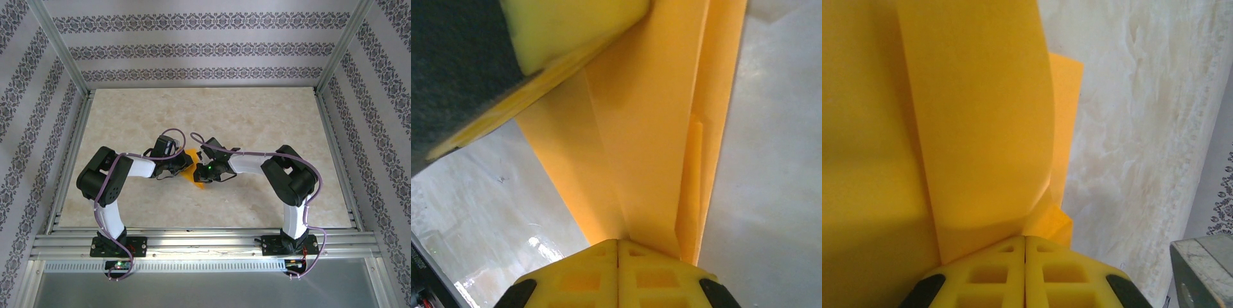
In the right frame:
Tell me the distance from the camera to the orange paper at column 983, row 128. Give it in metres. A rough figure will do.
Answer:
That's 0.07 m.
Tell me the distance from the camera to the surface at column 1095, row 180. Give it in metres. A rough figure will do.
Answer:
That's 0.14 m.
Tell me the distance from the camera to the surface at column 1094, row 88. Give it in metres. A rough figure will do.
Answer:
That's 0.11 m.
